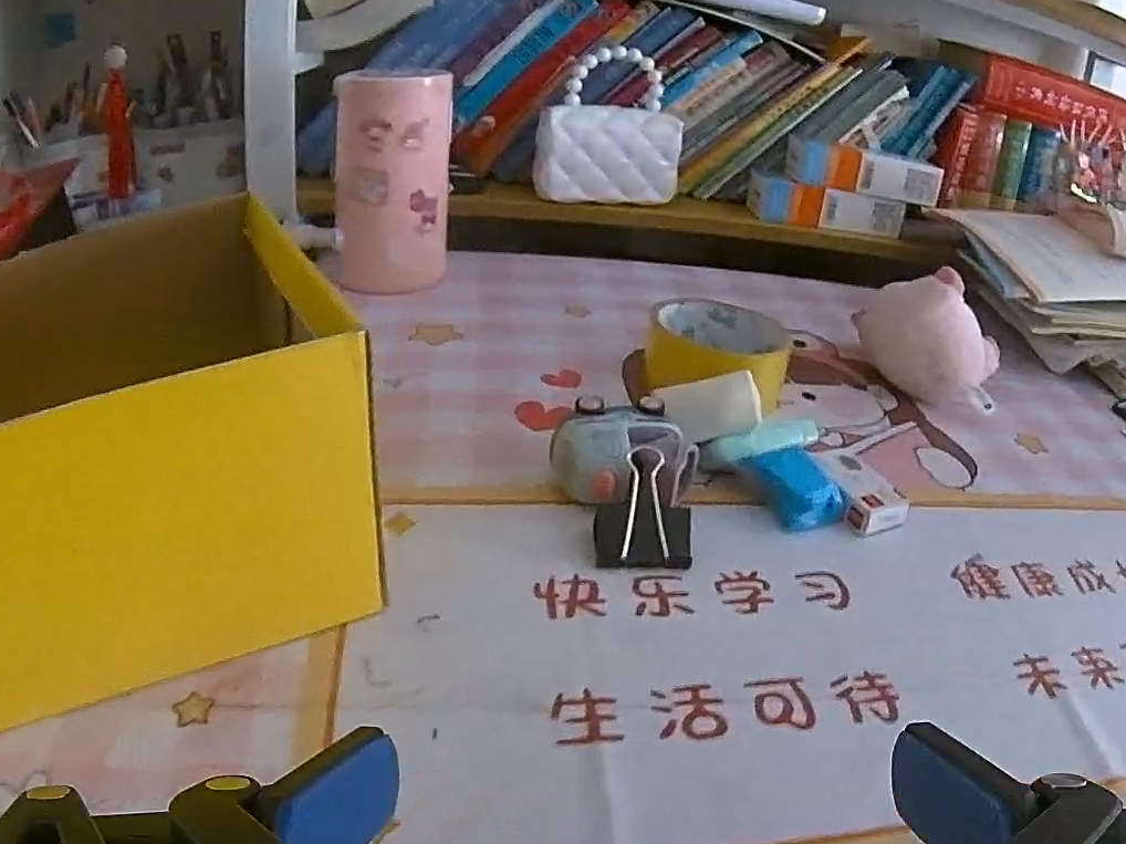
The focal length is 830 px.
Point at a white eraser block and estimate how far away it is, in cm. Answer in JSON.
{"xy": [711, 403], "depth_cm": 39.4}
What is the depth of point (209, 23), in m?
0.70
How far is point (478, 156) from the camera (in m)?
0.67
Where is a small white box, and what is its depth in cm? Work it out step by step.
Location: (873, 501)
Edge pixels: (821, 455), (894, 528)
Apparent size = sqrt((894 - 821)^2 + (528 - 455)^2) = 103 px
Actual size: about 5.3 cm
Depth = focal length * actual size / apparent size = 830 * 5.3 / 103 = 42.7 cm
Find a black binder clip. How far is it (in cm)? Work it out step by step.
Location: (643, 519)
Edge pixels: (593, 509), (690, 509)
Apparent size = 690 - 593 = 97 px
Actual size: about 4.2 cm
Depth = focal length * actual size / apparent size = 830 * 4.2 / 97 = 35.9 cm
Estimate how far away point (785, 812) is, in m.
0.26
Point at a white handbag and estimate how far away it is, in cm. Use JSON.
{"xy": [606, 154], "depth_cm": 64.0}
